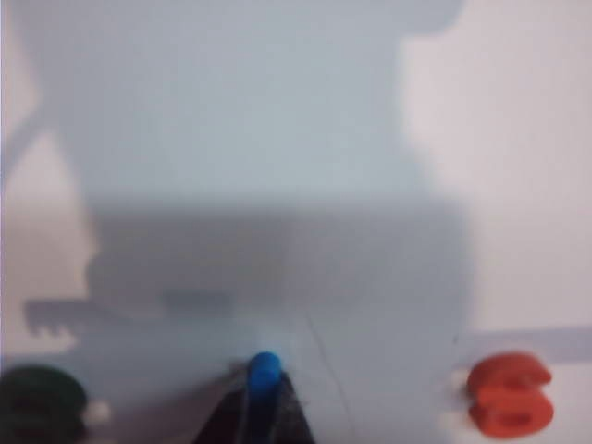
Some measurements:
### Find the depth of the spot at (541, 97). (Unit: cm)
Depth: 8.2 centimeters.

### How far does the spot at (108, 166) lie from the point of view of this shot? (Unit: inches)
The spot at (108, 166) sits about 3.2 inches away.

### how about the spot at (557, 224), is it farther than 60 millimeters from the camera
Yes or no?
Yes.

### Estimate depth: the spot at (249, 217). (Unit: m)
The camera is 0.086 meters from the spot at (249, 217).

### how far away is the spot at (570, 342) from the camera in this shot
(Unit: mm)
About 104 millimeters from the camera.

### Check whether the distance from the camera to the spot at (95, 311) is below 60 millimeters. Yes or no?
No.

